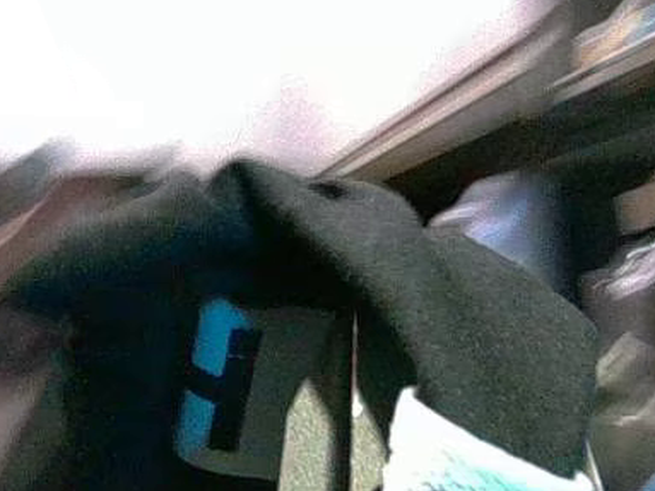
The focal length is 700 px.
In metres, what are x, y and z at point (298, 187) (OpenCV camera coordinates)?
(-0.004, -0.008, 0.092)

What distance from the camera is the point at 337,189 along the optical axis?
10.0cm

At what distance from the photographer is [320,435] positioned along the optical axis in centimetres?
6.2

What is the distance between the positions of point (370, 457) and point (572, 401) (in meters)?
0.018

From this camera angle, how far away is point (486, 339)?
6.3 cm

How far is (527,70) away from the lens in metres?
0.884

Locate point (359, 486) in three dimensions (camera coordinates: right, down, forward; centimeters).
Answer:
(0.3, 2.1, 6.3)

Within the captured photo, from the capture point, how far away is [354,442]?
0.064 m

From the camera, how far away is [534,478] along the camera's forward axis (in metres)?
0.054

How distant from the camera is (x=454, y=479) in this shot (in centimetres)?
5.5

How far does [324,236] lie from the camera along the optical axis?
7.8cm

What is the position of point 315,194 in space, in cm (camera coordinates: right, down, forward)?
(-0.2, -0.7, 9.3)

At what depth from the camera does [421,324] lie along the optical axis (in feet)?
0.206
